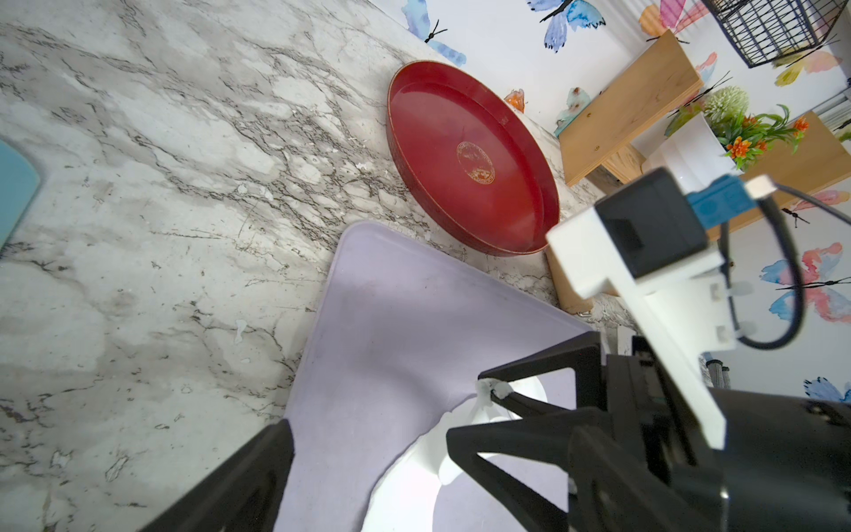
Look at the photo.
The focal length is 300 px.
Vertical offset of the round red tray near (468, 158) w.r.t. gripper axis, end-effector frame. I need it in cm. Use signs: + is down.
-3.0
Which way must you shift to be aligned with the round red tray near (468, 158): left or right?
right
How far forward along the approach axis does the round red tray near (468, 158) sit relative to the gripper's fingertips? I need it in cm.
39.4
